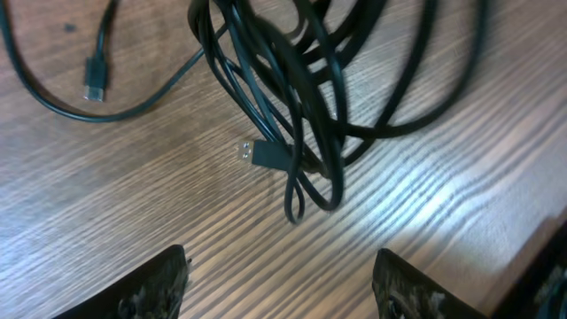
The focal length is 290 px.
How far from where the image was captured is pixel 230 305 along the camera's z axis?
179 millimetres

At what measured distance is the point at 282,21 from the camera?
0.20 metres

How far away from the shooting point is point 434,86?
25.0 cm

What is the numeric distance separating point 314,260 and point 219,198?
0.08 m

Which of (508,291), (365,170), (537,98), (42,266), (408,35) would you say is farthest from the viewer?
(537,98)

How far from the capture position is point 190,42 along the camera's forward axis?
181 mm

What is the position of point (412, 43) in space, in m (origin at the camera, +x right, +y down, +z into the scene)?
(0.110, -0.100, 0.245)

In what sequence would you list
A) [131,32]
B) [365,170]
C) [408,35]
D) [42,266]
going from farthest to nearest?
[408,35], [365,170], [131,32], [42,266]

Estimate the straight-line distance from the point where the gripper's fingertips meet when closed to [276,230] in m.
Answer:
0.10

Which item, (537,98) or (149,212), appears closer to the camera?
(149,212)

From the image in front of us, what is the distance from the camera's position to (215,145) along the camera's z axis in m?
0.18

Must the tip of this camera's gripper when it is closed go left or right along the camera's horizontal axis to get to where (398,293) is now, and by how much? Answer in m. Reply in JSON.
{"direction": "right", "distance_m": 0.032}

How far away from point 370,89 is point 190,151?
0.473ft

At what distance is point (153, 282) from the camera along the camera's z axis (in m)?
0.07

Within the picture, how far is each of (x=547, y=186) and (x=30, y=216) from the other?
1.426 feet

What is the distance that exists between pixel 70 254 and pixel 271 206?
11.5 centimetres

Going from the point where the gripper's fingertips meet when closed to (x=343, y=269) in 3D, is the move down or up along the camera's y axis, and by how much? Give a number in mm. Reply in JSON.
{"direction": "down", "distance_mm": 46}

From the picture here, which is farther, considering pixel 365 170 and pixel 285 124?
pixel 365 170

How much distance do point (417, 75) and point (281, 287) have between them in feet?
0.67

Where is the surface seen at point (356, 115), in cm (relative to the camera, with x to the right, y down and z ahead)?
(5.6, -3.4, 22.0)

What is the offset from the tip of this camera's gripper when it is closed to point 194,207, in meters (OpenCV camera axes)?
(-0.054, -0.005, 0.080)

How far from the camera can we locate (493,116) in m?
0.28

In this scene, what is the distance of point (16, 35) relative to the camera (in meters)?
0.15

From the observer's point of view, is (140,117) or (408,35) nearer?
(140,117)

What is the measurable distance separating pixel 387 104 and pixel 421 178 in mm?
69

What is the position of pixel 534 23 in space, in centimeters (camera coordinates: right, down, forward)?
(27.0, -14.7, 30.6)

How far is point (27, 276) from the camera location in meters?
0.14
